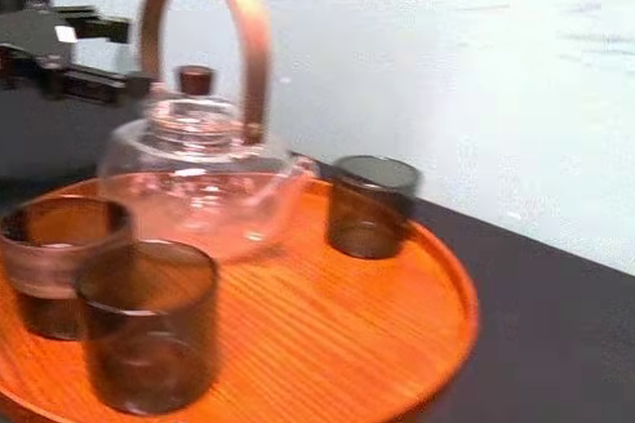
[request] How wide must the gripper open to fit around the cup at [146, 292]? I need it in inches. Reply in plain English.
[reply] In reality, the cup at [146, 292] is 2.3 inches wide.
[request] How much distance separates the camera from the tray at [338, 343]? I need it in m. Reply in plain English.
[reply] From where the picture was taken, the tray at [338, 343] is about 0.295 meters away.
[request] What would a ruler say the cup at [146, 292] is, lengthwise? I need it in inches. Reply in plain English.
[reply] The real-world length of the cup at [146, 292] comes to approximately 3.4 inches.
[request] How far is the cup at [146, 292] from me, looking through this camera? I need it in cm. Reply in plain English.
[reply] From the viewpoint of this photo, the cup at [146, 292] is 26.0 centimeters away.
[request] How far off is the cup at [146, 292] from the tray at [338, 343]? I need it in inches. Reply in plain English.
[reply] As the crow flies, the tray at [338, 343] to the cup at [146, 292] is 4.4 inches.
